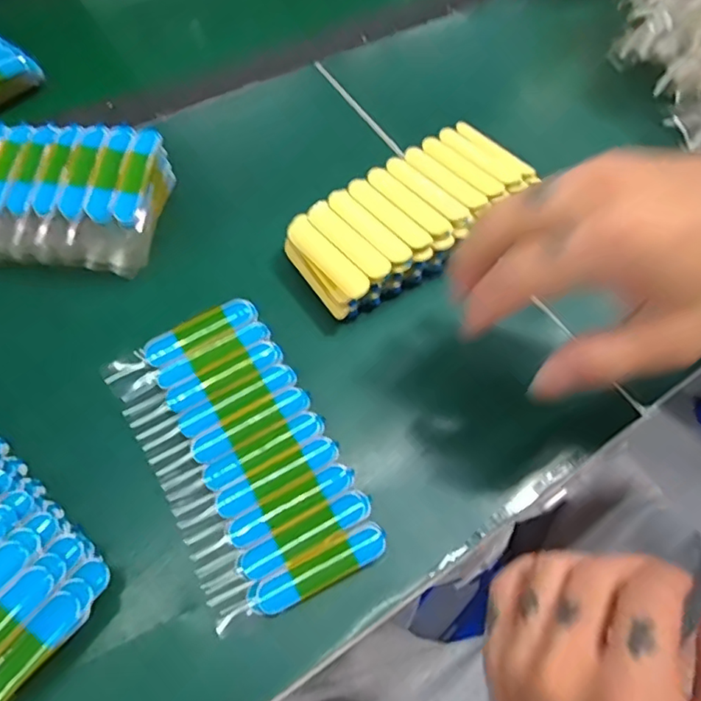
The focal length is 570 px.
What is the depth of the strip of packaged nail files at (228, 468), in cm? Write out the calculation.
Opposite edges: (179, 324), (307, 598)
Actual size: about 15.2 cm
Apparent size = sqrt((307 - 179)^2 + (598 - 324)^2) = 302 px
Distance from the camera = focal length * actual size / apparent size = 570 * 15.2 / 302 = 28.7 cm
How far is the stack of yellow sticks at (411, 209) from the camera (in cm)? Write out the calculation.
Opposite edges: (303, 279), (517, 155)
Actual size: about 15.2 cm
Apparent size = sqrt((517 - 303)^2 + (279 - 155)^2) = 247 px
Distance from the camera = focal length * actual size / apparent size = 570 * 15.2 / 247 = 35.1 cm
